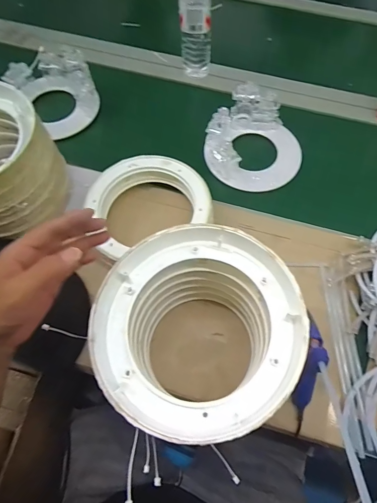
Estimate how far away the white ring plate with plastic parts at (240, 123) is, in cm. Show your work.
Edges: (252, 83), (252, 192)
Actual size ≈ 21.3 cm
Apparent size = 192 − 83 = 109 px
Focal length ≈ 330 px
Distance = focal length × actual size / apparent size = 330 × 21.3 / 109 = 64.5 cm
